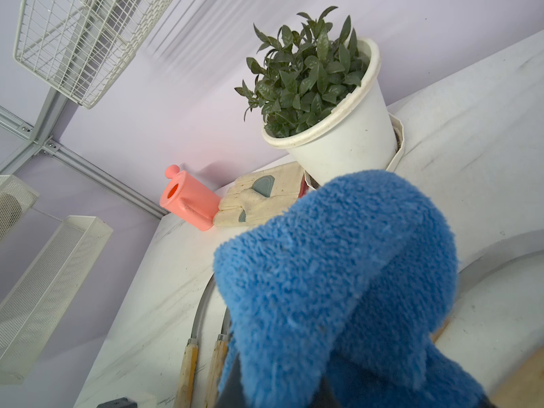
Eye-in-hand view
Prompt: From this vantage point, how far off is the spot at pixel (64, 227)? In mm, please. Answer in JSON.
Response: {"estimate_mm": 628}

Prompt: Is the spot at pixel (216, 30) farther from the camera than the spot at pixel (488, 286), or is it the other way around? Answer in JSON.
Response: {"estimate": "spot at pixel (216, 30)"}

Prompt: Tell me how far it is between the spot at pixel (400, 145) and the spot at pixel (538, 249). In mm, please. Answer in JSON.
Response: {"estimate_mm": 180}

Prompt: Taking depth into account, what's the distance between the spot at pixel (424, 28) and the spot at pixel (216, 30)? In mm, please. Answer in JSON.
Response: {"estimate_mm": 320}

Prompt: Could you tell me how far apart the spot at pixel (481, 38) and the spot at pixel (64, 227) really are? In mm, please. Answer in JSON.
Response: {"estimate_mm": 965}

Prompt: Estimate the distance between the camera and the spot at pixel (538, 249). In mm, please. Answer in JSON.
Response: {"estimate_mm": 194}

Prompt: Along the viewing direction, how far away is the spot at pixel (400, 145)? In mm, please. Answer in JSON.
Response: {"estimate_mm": 326}

